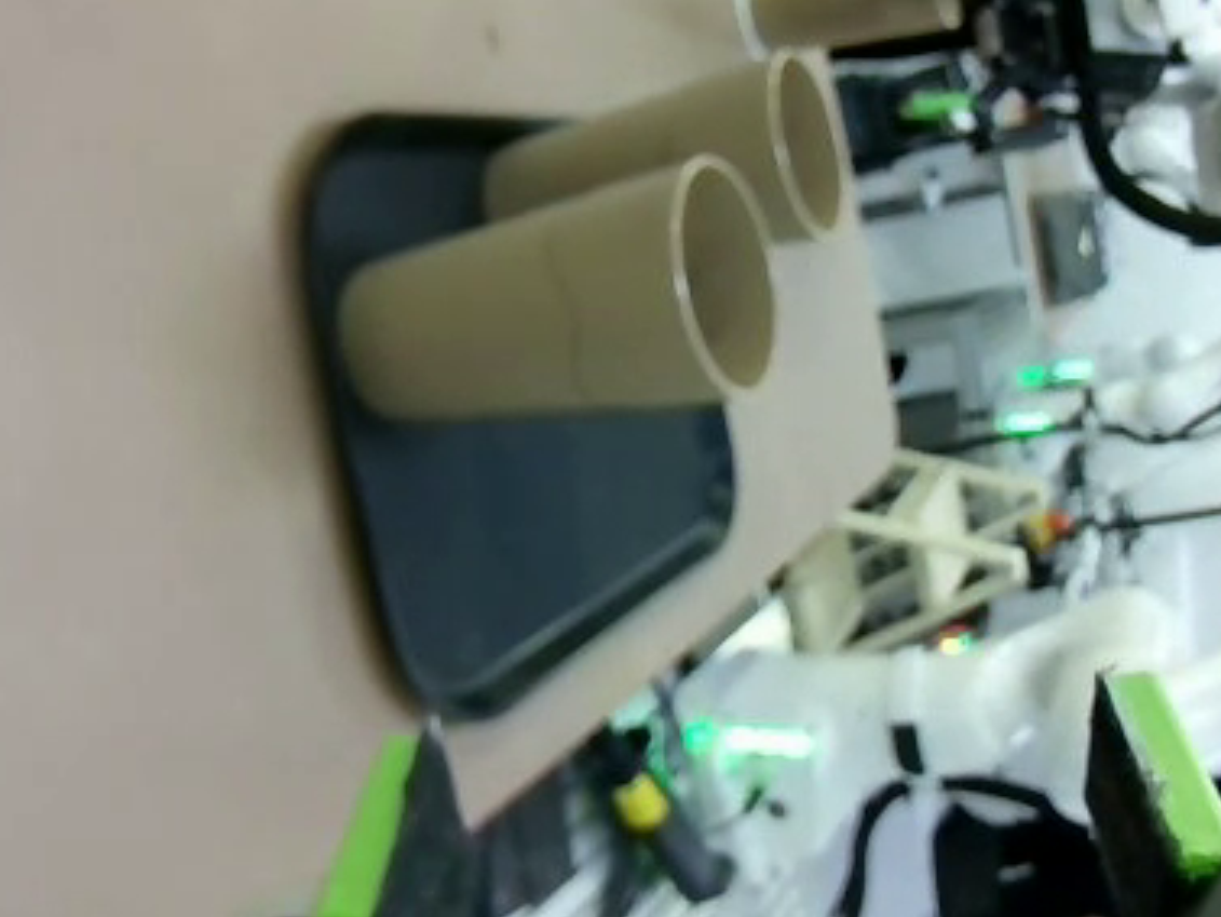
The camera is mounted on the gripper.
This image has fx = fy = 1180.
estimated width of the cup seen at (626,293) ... 7.4 centimeters
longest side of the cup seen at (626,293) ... 16.8 centimeters
